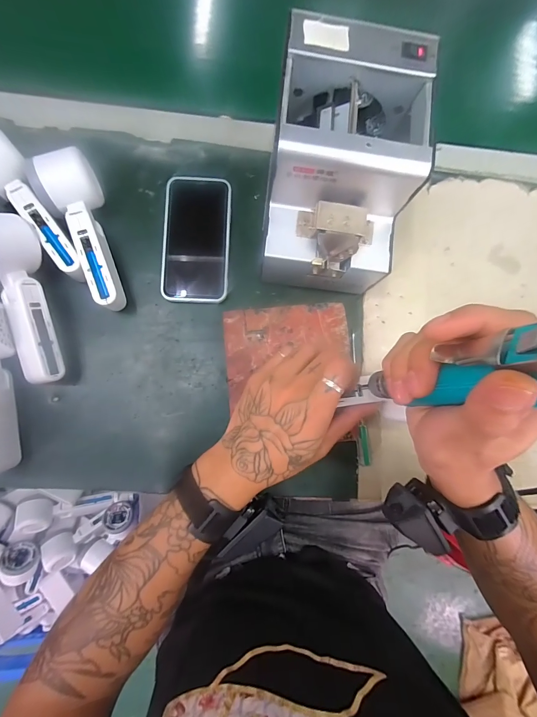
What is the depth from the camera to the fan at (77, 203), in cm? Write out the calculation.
Opposite edges: (41, 154), (125, 308)
Actual size parallel to the image plane ~ 18.4 cm
Apparent size = sqrt((125 - 41)**2 + (308 - 154)**2) = 175 px
Focal length ~ 330 px
Distance from the camera = focal length * actual size / apparent size = 330 * 18.4 / 175 = 34.7 cm
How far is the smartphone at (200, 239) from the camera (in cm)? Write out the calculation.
Opposite edges: (199, 177), (193, 302)
Actual size parallel to the image plane ~ 14.4 cm
Apparent size = sqrt((199 - 193)**2 + (302 - 177)**2) = 125 px
Distance from the camera = focal length * actual size / apparent size = 330 * 14.4 / 125 = 38.0 cm
